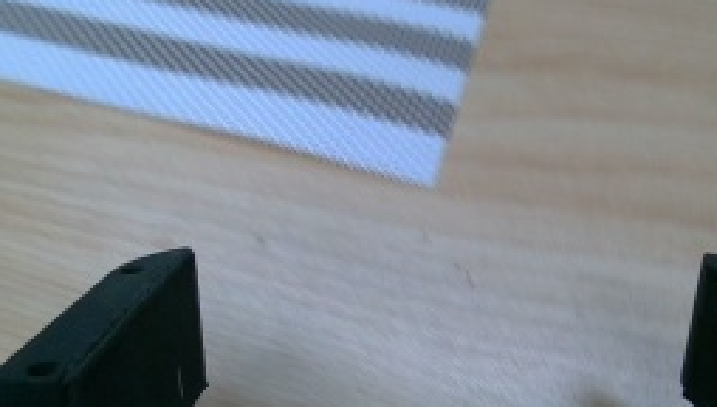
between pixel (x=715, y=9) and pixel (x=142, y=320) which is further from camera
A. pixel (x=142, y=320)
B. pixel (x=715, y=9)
B
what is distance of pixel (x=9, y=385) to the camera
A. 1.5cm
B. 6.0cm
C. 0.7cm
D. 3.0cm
B
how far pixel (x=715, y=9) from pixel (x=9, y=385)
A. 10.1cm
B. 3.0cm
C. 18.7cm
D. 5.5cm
C
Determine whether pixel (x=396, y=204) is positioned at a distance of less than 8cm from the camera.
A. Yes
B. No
B
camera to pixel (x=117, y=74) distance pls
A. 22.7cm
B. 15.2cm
B
